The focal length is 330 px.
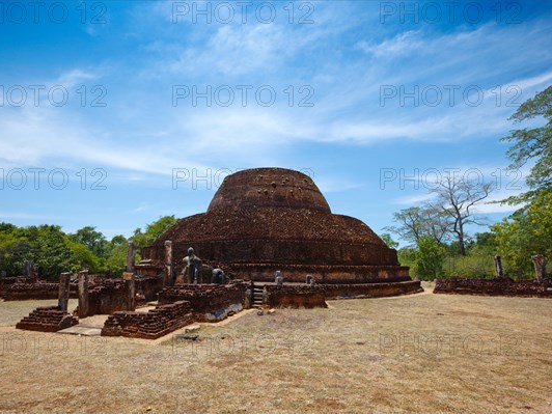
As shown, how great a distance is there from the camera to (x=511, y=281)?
63.3ft

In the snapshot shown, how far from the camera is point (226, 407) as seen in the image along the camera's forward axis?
3.70 meters

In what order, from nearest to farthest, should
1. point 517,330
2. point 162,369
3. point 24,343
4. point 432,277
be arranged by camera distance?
point 162,369
point 24,343
point 517,330
point 432,277

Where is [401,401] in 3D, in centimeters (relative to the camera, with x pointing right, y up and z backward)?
(148, -230, -394)

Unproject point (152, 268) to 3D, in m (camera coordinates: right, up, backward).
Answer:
(-6.73, -3.34, -17.97)

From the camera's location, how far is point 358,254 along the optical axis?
20.6m

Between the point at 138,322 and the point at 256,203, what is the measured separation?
17.4 metres

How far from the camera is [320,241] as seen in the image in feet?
64.9

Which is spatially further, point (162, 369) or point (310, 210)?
point (310, 210)

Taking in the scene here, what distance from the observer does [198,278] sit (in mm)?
12517

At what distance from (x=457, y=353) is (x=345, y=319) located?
403cm

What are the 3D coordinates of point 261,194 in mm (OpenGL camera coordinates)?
(-1058, 908, -24932)

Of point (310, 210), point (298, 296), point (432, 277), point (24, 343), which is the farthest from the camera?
point (432, 277)

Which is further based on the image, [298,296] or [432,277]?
[432,277]

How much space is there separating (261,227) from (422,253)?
21.4m

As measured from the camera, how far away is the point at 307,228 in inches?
813

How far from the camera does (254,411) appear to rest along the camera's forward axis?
11.9 ft

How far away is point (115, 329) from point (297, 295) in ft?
21.9

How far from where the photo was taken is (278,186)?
25.7 meters

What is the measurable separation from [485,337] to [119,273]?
131 feet

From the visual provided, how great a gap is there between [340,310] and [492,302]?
809 cm

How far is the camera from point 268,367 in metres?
5.04
